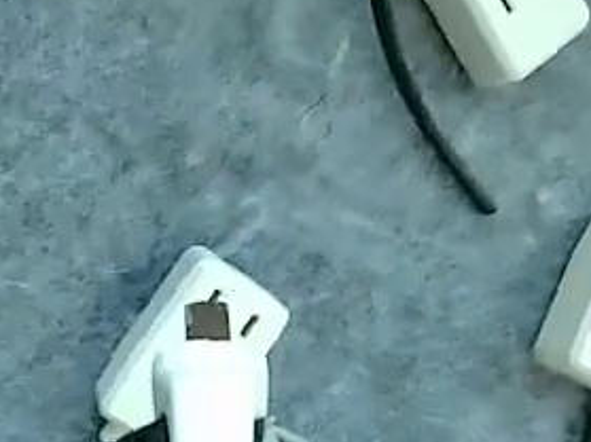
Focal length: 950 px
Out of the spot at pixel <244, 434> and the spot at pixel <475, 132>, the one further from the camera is the spot at pixel <475, 132>.
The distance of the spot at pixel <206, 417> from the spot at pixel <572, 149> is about 19.6 cm.
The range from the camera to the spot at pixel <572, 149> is 29.5 cm.
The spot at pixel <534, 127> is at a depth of 29.0 cm.
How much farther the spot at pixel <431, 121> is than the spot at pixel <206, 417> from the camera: 14.8 cm.
